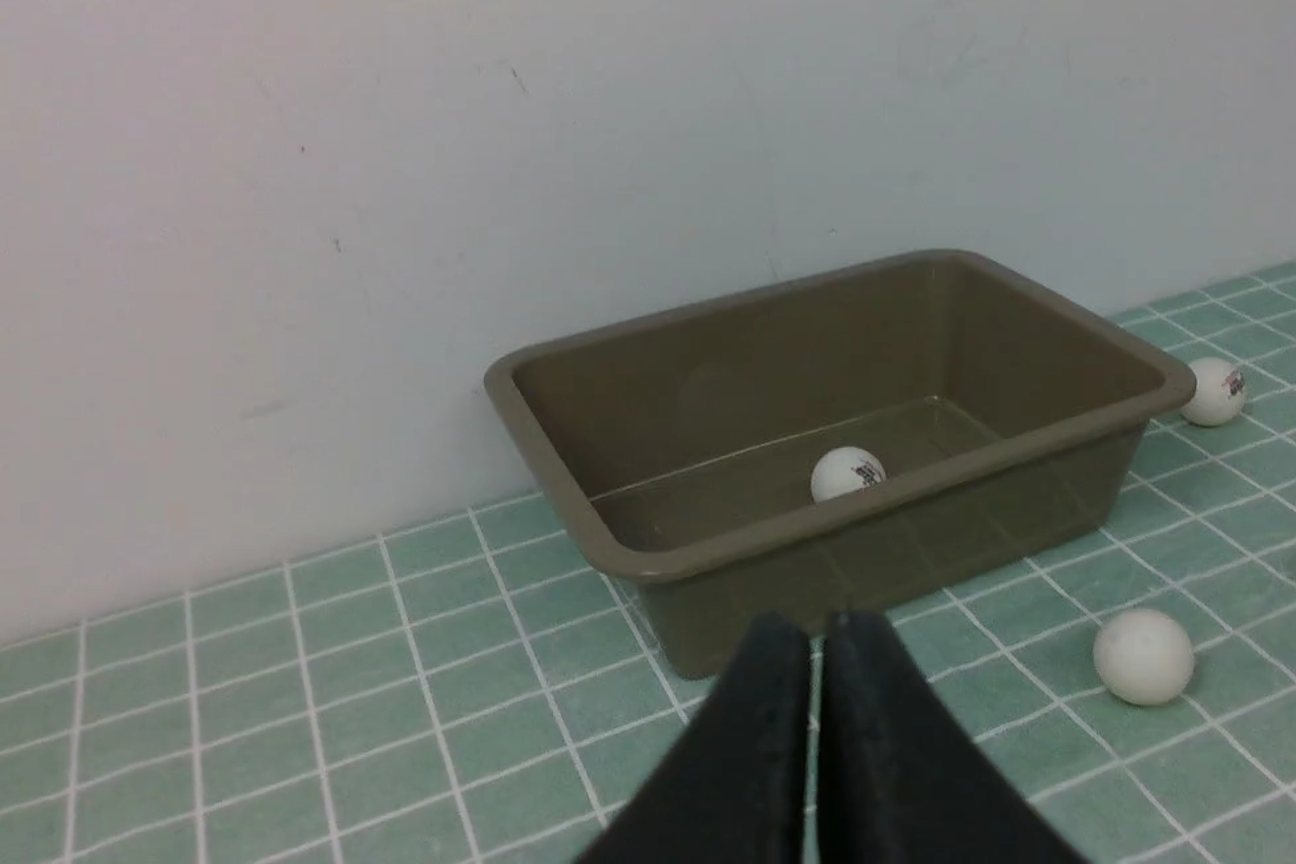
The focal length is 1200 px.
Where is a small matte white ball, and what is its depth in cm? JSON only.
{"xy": [1142, 649], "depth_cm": 49.5}
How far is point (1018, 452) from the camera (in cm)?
52.7
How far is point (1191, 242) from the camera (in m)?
0.86
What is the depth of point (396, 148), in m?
0.59
